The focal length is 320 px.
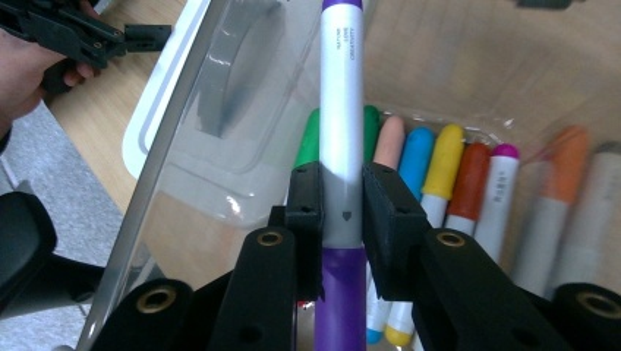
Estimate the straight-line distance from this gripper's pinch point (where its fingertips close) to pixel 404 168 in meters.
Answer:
0.102

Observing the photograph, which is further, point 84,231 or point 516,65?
point 84,231

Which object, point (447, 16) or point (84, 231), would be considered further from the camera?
point (84, 231)

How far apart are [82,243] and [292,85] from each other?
3.939 feet

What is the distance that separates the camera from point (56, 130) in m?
1.261

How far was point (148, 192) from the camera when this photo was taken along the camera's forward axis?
0.119 m

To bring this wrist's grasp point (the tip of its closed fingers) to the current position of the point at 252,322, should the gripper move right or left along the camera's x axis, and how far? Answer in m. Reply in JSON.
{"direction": "left", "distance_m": 0.018}

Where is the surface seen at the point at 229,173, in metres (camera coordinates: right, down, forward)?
(-0.063, -0.001, 0.250)

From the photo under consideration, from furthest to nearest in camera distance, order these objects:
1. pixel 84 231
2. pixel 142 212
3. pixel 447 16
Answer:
1. pixel 84 231
2. pixel 447 16
3. pixel 142 212

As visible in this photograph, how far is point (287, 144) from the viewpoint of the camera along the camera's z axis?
239 mm

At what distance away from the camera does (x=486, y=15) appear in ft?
0.737

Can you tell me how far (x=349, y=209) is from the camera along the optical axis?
9.6cm

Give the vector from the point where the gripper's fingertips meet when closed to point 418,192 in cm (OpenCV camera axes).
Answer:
(5.8, 0.4, 8.3)

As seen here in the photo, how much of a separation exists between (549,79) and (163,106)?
0.300m

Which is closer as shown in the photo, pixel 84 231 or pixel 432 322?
pixel 432 322

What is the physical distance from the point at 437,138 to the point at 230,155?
15.3 centimetres

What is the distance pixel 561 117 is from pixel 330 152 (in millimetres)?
183

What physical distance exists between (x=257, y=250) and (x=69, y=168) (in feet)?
4.732

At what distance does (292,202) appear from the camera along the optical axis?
81 millimetres

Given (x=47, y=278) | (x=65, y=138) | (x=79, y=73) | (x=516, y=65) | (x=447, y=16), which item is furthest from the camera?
(x=65, y=138)

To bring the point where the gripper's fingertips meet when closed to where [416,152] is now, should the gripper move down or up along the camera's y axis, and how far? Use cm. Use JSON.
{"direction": "up", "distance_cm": 2.0}

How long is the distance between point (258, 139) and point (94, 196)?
1.151 meters

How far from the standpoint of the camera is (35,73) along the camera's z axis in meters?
0.282

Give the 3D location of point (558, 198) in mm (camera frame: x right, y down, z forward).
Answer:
(140, 13, 177)

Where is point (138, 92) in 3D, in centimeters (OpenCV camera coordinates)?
(-16.5, -7.9, 30.4)

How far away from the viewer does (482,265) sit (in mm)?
63

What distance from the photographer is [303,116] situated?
0.240 m
